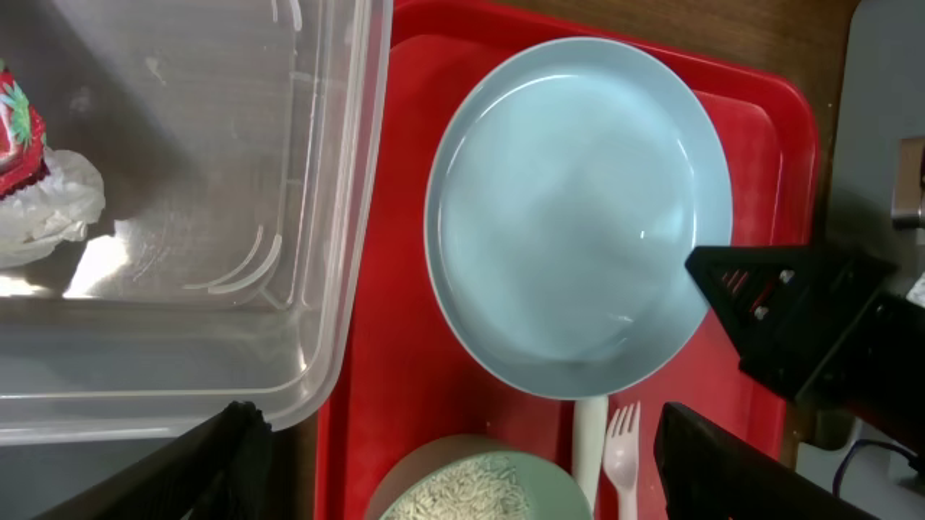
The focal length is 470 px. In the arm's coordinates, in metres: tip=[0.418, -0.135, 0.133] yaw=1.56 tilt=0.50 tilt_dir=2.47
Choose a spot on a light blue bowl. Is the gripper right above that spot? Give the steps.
Light blue bowl: pixel (580, 194)
Going straight down, the gripper lands at: (368, 311)
Offset right in the image ≈ 0.112 m
Offset up in the image ≈ 0.060 m
Image right, in the arm's axes = (cos(yaw), sin(yaw)) = (cos(1.56), sin(1.56)) = (0.011, 1.000)
Image up, in the arm's axes = (-sin(yaw), cos(yaw)) = (-1.000, 0.011)
Move = offset right × image right + offset up × image up = 0.112 × (0.011, 1.000) + 0.060 × (-1.000, 0.011) = (-0.059, 0.113) m
Target = tip + move = (0.418, -0.135) + (-0.059, 0.113) = (0.359, -0.022) m
Length of the move = √((-0.059)² + 0.113²) = 0.127 m
Lined up (within 0.02 m)? 0.127 ≥ 0.02, so no
